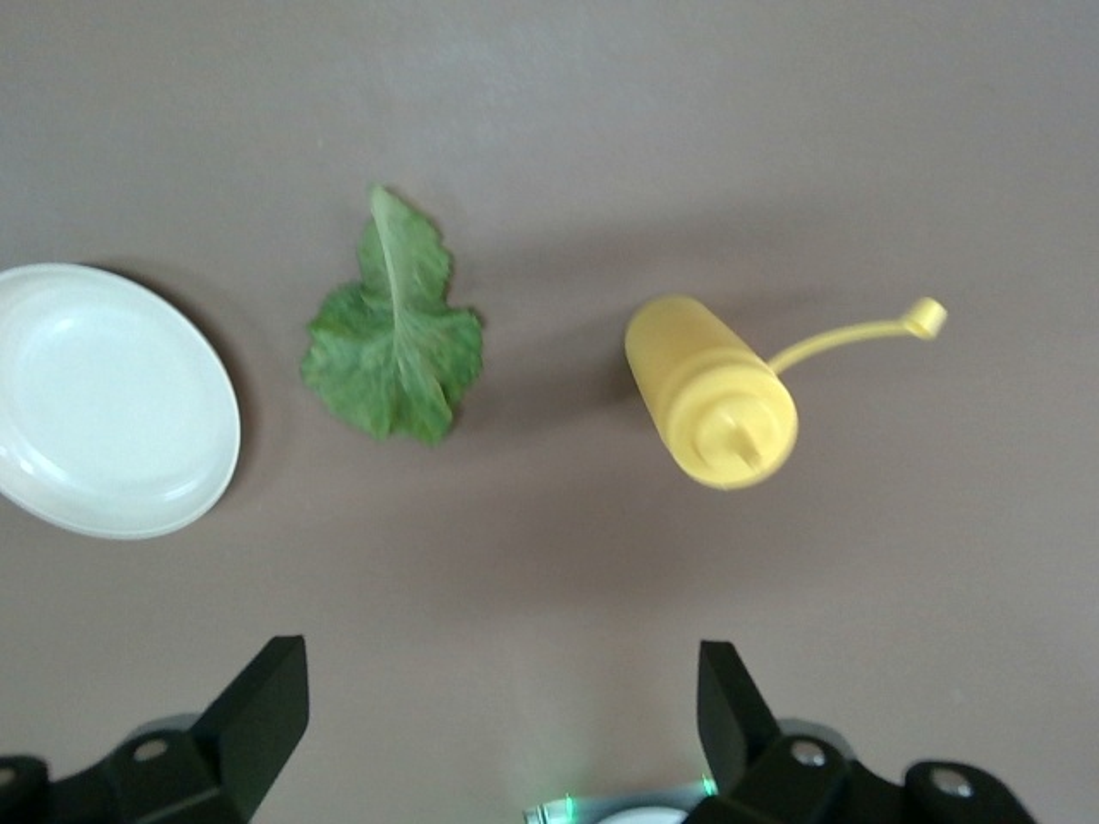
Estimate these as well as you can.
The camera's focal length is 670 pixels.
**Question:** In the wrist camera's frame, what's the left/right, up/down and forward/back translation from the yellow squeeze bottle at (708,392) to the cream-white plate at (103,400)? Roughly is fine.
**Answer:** left 0.39 m, then down 0.00 m, then forward 0.16 m

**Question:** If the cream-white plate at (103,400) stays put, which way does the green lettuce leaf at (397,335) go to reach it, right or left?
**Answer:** left

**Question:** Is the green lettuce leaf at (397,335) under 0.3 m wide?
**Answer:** yes

